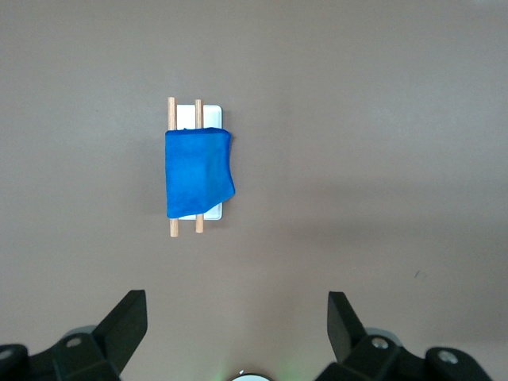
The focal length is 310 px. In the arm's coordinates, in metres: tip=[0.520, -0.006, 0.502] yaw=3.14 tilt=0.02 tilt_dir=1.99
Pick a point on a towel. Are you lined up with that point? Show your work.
Towel: at (198, 174)
Where the gripper would land: (249, 197)
Gap right in the image ≈ -0.088 m
Gap up in the image ≈ 0.058 m
Image right, in the arm's axes = (cos(yaw), sin(yaw)) = (cos(3.14), sin(3.14)) = (-1.000, 0.002)
Image up, in the arm's axes = (-sin(yaw), cos(yaw)) = (-0.002, -1.000)
Move = gap right · image right + gap up · image up = -0.088 · (-1.000, 0.002) + 0.058 · (-0.002, -1.000) = (0.088, -0.058) m
Target = tip + move = (0.520, -0.006) + (0.088, -0.058) = (0.608, -0.064) m
Distance to move = √(0.088² + (-0.058)²) = 0.105 m
Lined up (within 0.02 m)? 0.105 ≥ 0.02, so no
